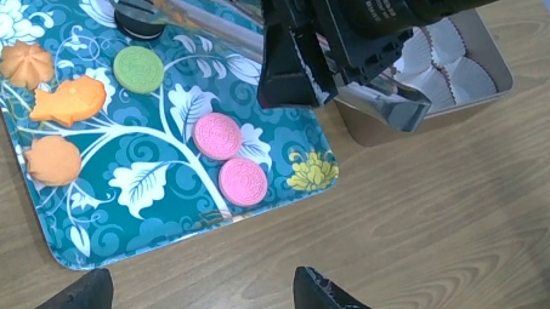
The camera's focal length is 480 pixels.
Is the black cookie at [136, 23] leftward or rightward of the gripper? left
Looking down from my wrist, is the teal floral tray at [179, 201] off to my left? yes
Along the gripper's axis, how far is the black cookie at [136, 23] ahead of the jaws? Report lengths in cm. about 31.4 centimeters
